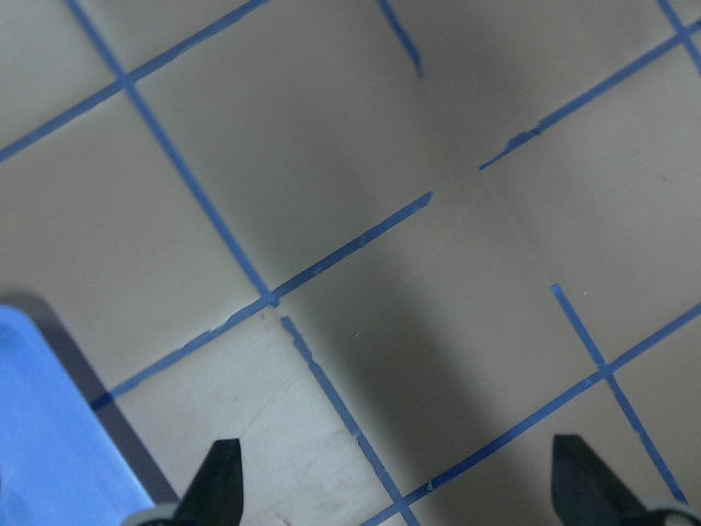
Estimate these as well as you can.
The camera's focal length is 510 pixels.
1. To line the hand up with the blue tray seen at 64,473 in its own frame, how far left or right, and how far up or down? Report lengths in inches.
left 11.1 in, down 6.6 in
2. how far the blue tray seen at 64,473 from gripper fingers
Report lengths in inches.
17.1 in
